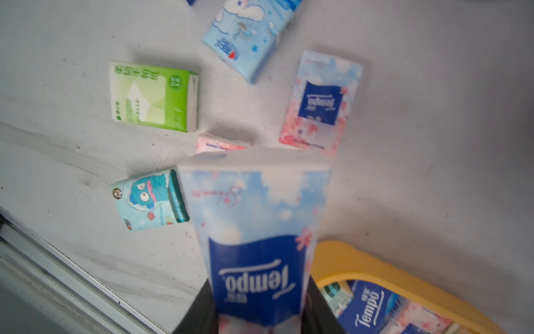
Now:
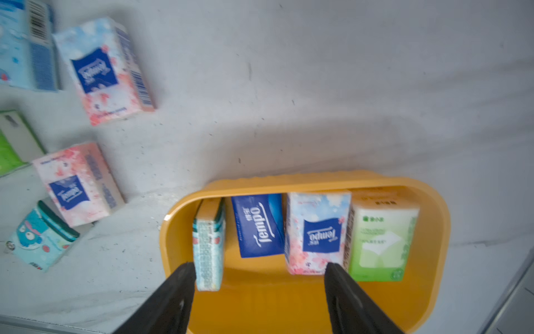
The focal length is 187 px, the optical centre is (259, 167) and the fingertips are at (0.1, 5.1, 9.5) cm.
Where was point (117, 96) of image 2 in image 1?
[324, 134]
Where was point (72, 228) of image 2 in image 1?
[186, 211]
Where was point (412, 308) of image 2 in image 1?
out of view
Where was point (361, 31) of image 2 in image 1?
out of view
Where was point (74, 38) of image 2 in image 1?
[323, 66]
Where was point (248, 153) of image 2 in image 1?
[379, 232]
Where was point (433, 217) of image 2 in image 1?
out of view
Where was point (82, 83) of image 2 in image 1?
[302, 105]
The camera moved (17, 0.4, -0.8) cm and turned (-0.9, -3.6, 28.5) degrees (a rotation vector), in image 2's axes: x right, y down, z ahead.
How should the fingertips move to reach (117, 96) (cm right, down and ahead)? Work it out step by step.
In image 1: (324, 134)
Lens distortion: small
Corrected for the turn = (324, 134) rotated by (0.9, 3.6, -28.5) degrees = (312, 100)
Shift in x = 312 - 117 = 195 px
Pixels from centre = 312 - 259 = 53 px
Depth = (focal length * move right - pixels from centre * move ahead) / shift = (187 * 17 - 53 * (-0.8)) / 195 = (3179 - (-42.4)) / 195 = 3221.4 / 195 = 16.5 cm
Right of the camera ≈ -12.6 cm
Down from the camera ≈ -5.8 cm
From the fingertips = (right, down, depth) - fingertips = (-12.6, -5.8, 16.5) - (0.1, 5.1, 9.5) = (-12.7, -10.9, 7.0) cm
Would closing now pinch that exact spot? no
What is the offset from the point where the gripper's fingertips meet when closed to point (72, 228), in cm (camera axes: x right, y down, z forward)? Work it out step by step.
In image 1: (186, 211)
Lens distortion: small
Corrected for the turn = (186, 211) rotated by (0.9, 3.6, -28.5) degrees = (227, 233)
Shift in x = 227 - 72 = 155 px
Pixels from centre = 227 - 259 = -32 px
Depth = (focal length * move right - pixels from centre * move ahead) / shift = (187 * 17 - (-32) * (-0.8)) / 155 = (3179 - 25.6) / 155 = 3153.4 / 155 = 20.3 cm
Right of the camera ≈ -20.4 cm
Down from the camera ≈ 6.2 cm
From the fingertips = (right, down, depth) - fingertips = (-20.4, 6.2, 20.3) - (0.1, 5.1, 9.5) = (-20.5, 1.1, 10.8) cm
Would closing now pinch that exact spot? no
